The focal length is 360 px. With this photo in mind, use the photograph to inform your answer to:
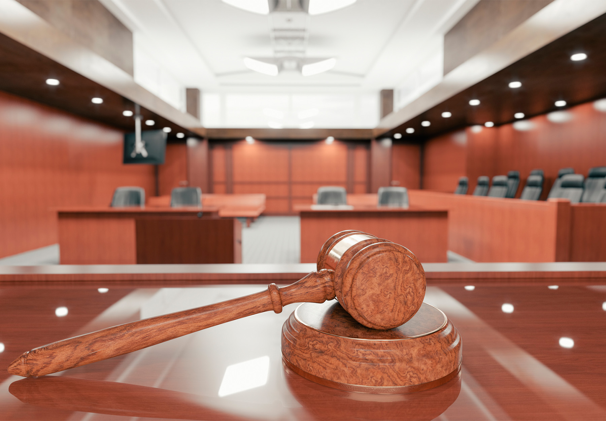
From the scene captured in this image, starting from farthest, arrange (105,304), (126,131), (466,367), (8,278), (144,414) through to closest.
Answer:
1. (126,131)
2. (8,278)
3. (105,304)
4. (466,367)
5. (144,414)

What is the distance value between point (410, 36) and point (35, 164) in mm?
7422

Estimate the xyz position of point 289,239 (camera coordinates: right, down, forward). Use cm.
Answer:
(-27, 58, 721)

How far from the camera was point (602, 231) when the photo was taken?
4.16 meters

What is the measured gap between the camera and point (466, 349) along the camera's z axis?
20.4 inches

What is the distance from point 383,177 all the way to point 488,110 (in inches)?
196

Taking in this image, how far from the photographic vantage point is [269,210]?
12492 mm

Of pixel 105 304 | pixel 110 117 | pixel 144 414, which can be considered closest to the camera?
pixel 144 414

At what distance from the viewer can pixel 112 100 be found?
6156 mm

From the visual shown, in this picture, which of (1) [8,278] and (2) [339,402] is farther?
(1) [8,278]

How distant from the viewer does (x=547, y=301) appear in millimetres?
731

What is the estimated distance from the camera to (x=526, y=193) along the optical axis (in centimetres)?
738

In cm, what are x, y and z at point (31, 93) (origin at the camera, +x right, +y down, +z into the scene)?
(-427, -184, 564)

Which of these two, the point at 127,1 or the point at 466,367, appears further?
the point at 127,1

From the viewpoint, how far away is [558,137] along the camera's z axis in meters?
7.40

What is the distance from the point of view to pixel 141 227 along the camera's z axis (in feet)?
13.6

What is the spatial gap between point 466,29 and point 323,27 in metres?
2.57

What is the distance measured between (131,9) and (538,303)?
7.37 m

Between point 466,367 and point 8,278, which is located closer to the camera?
point 466,367

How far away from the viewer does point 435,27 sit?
6812mm

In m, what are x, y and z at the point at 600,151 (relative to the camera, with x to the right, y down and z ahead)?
(5.40, -1.07, 6.51)

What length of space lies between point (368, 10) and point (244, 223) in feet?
20.1

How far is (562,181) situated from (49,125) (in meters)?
9.32
